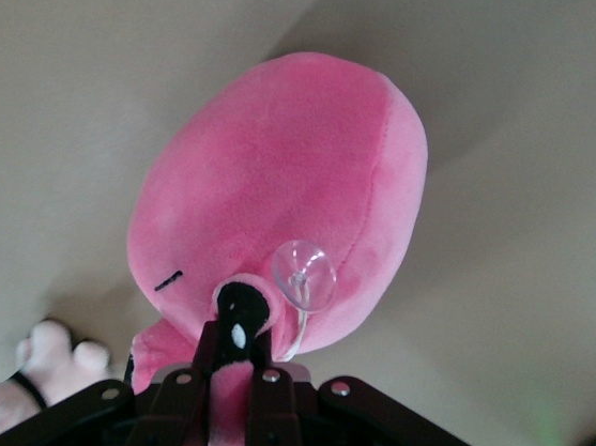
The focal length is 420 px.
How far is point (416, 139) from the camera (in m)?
0.18
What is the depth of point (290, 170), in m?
0.17
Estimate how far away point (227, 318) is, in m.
0.14
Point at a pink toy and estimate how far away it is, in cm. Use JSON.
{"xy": [308, 151], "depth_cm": 16.9}
